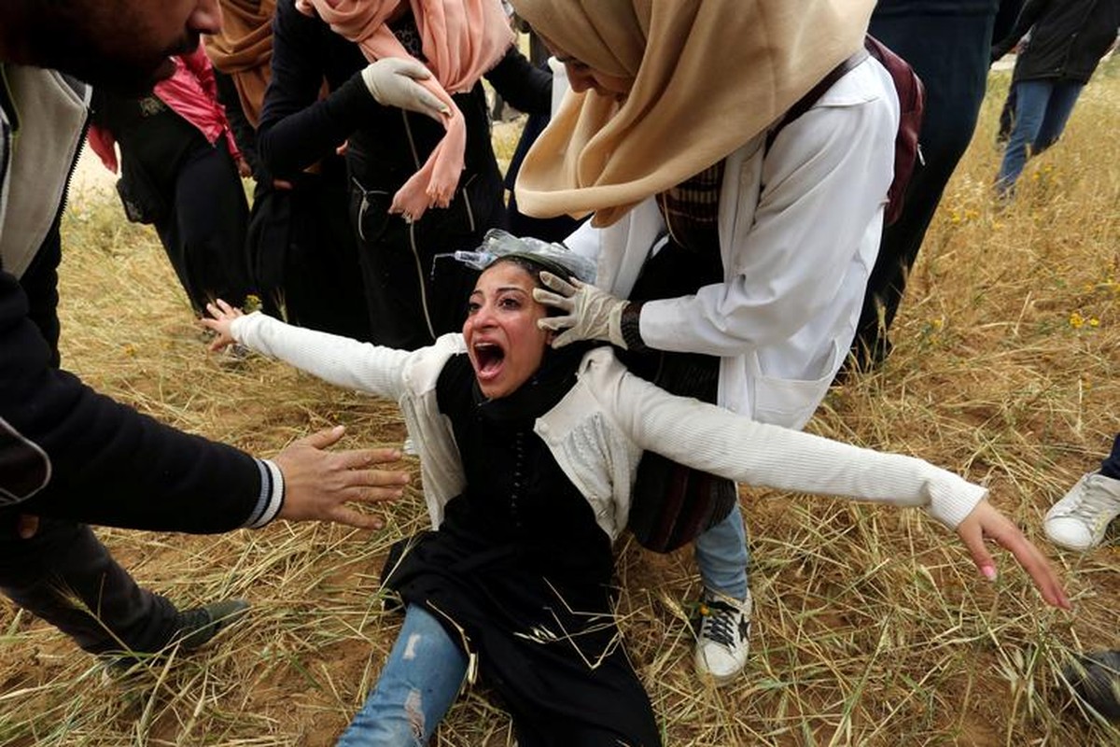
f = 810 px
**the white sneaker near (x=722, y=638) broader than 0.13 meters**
No

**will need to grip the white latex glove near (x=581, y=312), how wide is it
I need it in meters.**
It's about 0.111 meters across.

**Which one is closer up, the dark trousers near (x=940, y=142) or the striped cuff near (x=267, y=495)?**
The striped cuff, by the look of it.

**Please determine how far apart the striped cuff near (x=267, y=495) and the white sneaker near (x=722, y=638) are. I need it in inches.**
~34.5 inches

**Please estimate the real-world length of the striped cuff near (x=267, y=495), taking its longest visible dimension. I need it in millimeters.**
89 millimeters.

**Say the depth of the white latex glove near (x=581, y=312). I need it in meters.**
I'd say 1.327 meters.

